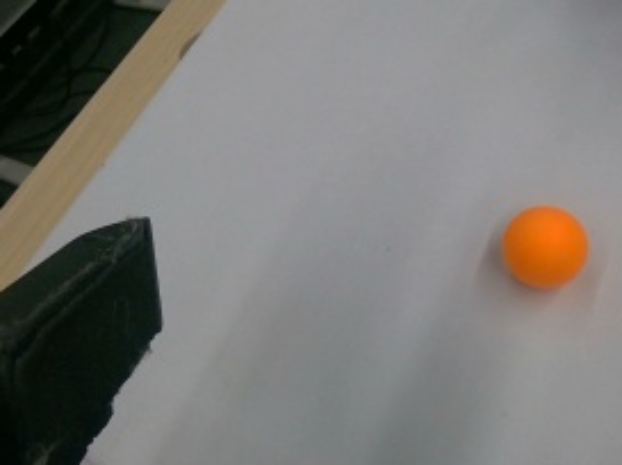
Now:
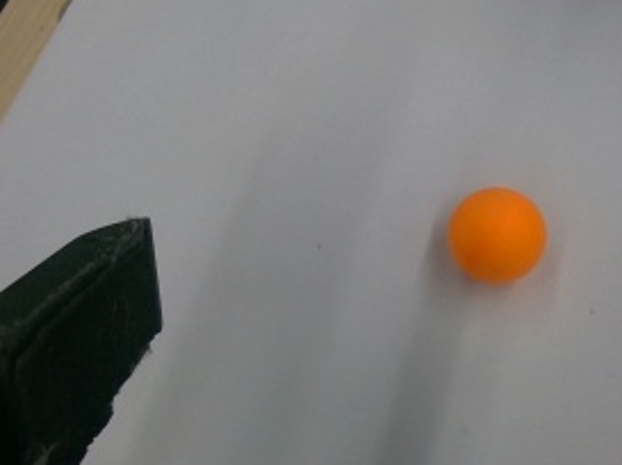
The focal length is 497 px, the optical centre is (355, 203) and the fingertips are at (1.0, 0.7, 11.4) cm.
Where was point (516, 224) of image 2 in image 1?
[560, 239]
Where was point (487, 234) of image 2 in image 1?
[534, 247]
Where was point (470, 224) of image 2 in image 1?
[519, 238]
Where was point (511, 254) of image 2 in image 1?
[554, 265]
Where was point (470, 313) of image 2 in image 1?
[515, 318]
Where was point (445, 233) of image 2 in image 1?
[499, 246]
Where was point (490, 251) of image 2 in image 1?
[536, 262]
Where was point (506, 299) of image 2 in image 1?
[549, 306]
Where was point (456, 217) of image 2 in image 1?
[509, 232]
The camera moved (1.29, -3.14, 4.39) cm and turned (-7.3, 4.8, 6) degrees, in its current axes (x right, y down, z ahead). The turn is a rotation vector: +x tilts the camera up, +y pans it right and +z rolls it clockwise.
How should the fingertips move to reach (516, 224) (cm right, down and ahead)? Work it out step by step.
Match in image 1: (560, 239)
Lens distortion: small
With the camera's turn undone = (560, 239) rotated by (7.3, -4.8, -6) degrees = (512, 157)
Disparity in y = 157 - 224 = -67 px
Pixels from centre = 157 - 203 = -46 px
Depth = (focal length · move down - pixels from centre · move ahead) / disparity = (497 · (-3.14) - (-46) · 4.39) / (-67) = (-1560.58 - (-201.94)) / (-67) = -1358.64 / (-67) = 20.3 cm
Right of the camera = (x - centre x) · depth / focal length = (516 - 355) · 20.3 / 497 = 6.6 cm
Down from the camera = (y - centre y) · depth / focal length = (224 - 203) · 20.3 / 497 = 0.9 cm
Offset = (right, down, depth) - fingertips = (6.6, 0.9, 20.3) - (1.0, 0.7, 11.4) = (5.6, 0.2, 8.9) cm
Between the fingers? no
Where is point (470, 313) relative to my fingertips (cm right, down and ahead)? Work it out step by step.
Match in image 1: (515, 318)
Lens distortion: small
With the camera's turn undone = (515, 318) rotated by (7.3, -4.8, -6) degrees = (475, 237)
Disparity in y = 237 - 313 = -76 px
Pixels from centre = 237 - 203 = 34 px
Depth = (focal length · move down - pixels from centre · move ahead) / disparity = (497 · (-3.14) - 34 · 4.39) / (-76) = (-1560.58 - 149.26) / (-76) = -1709.84 / (-76) = 22.5 cm
Right of the camera = (x - centre x) · depth / focal length = (470 - 355) · 22.5 / 497 = 5.2 cm
Down from the camera = (y - centre y) · depth / focal length = (313 - 203) · 22.5 / 497 = 5.0 cm
Offset = (right, down, depth) - fingertips = (5.2, 5.0, 22.5) - (1.0, 0.7, 11.4) = (4.2, 4.3, 11.1) cm
Between the fingers? no
